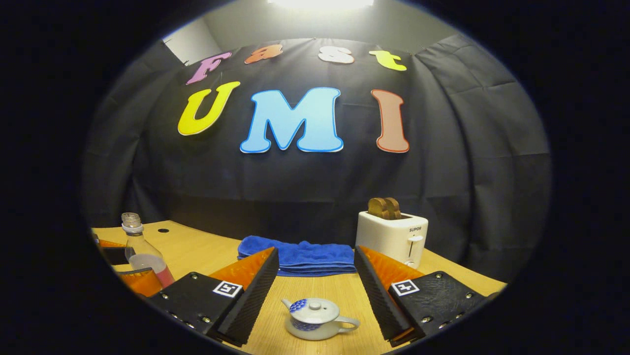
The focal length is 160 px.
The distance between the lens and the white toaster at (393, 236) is 28.1 centimetres.
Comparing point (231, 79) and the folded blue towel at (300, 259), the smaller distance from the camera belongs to the folded blue towel at (300, 259).
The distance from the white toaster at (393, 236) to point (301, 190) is 32.3 centimetres.
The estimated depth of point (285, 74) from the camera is 54.9 centimetres.
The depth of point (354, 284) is 28.1 centimetres.
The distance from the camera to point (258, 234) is 50.1 centimetres.
